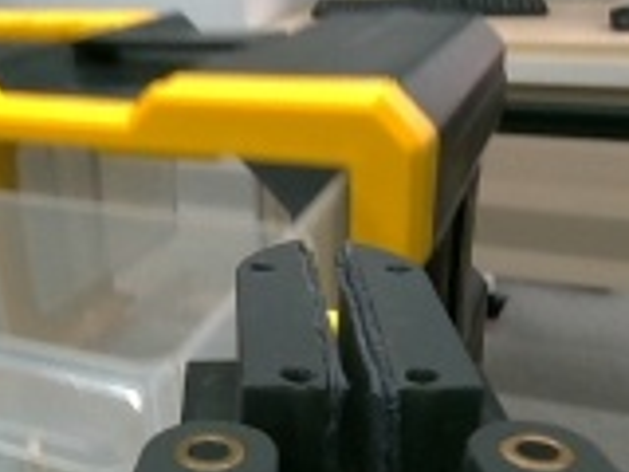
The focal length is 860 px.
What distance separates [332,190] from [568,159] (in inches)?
51.98

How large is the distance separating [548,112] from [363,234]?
958 mm

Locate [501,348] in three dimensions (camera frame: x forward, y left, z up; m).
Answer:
(1.950, -0.416, -0.254)

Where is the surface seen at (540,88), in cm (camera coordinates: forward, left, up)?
(136.3, -34.8, 22.8)

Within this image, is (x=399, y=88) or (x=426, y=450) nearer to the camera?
(x=426, y=450)

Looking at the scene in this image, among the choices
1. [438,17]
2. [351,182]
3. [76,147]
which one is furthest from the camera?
[438,17]

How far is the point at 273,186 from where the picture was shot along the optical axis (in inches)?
8.47

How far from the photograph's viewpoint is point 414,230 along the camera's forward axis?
20.6cm

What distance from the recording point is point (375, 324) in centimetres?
9.0

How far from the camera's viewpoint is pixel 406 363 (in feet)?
0.265

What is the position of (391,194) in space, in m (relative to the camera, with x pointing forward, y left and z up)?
(0.203, -0.018, 0.010)

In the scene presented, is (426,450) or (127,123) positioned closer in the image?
(426,450)

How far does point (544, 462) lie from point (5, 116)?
200 mm

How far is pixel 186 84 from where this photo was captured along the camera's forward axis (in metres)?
0.217

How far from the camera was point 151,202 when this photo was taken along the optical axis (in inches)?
9.17

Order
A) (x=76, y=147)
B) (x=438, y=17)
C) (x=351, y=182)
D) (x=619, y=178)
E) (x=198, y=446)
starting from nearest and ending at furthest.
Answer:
(x=198, y=446)
(x=351, y=182)
(x=76, y=147)
(x=438, y=17)
(x=619, y=178)

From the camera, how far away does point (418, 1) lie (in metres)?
1.673

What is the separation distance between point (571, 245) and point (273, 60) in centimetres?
134.3

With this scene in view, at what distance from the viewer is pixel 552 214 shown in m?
1.497

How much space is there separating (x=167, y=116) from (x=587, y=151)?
1318mm

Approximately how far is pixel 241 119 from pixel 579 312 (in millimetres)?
2018

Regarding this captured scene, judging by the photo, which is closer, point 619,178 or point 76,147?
point 76,147

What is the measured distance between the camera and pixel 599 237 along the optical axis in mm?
1483
